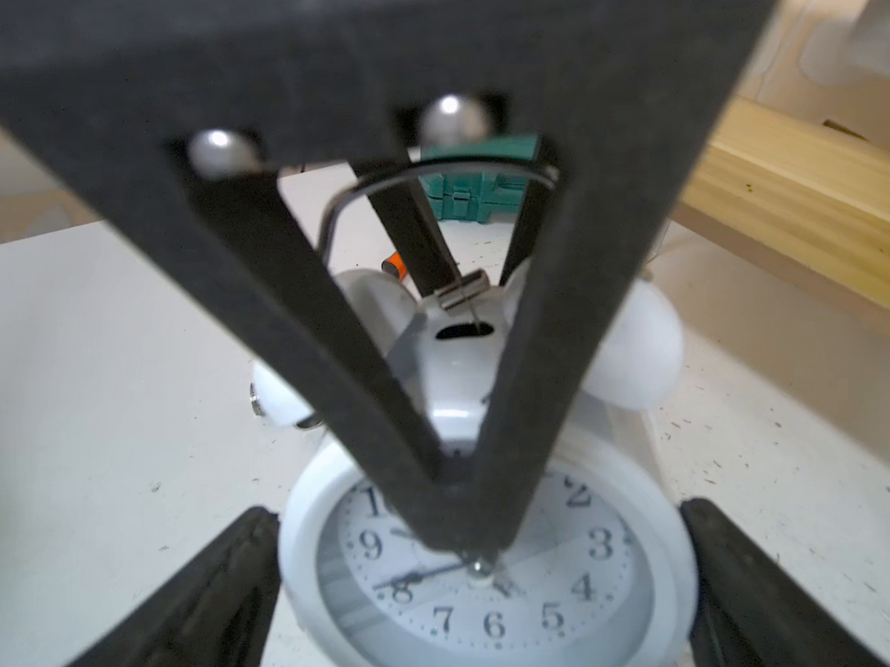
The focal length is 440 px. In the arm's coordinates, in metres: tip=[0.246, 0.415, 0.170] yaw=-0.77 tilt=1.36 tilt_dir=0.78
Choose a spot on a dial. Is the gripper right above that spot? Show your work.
Dial: at (483, 604)
Spot straight below the gripper: (473, 533)
Gap right in the picture ≈ 0.004 m
Gap up in the picture ≈ -0.007 m
Picture right, in the arm's axes = (cos(yaw), sin(yaw)) = (cos(-0.77), sin(-0.77)) = (0.718, -0.696)
Picture up, in the arm's axes = (-sin(yaw), cos(yaw)) = (0.696, 0.718)
Move = gap right * picture right + gap up * picture up = 0.004 * (0.718, -0.696) + (-0.007) * (0.696, 0.718) = (-0.002, -0.008) m
New position = tip + move = (0.246, 0.415) + (-0.002, -0.008) = (0.244, 0.407) m
Length of the move = sqrt((-0.002)^2 + (-0.008)^2) = 0.008 m
Lined up (within 0.02 m)? 0.008 < 0.02, so yes
